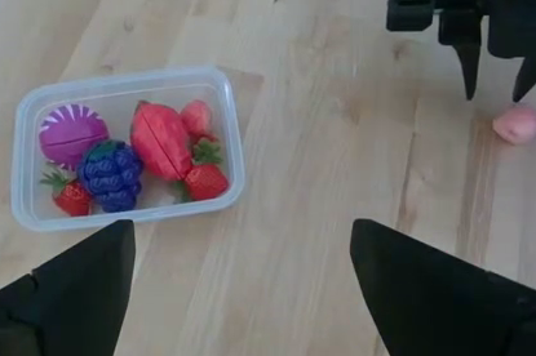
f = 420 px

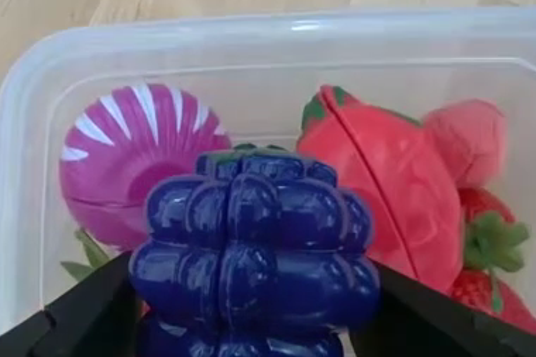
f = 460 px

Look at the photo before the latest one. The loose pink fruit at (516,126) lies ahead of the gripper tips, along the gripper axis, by 25.2cm.
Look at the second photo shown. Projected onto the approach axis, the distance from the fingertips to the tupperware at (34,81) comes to 3.6cm.
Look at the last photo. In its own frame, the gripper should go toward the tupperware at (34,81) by 5.9cm to the left and 4.2cm up.
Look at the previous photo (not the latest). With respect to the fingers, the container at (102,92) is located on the left.
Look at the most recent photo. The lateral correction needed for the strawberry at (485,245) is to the right.
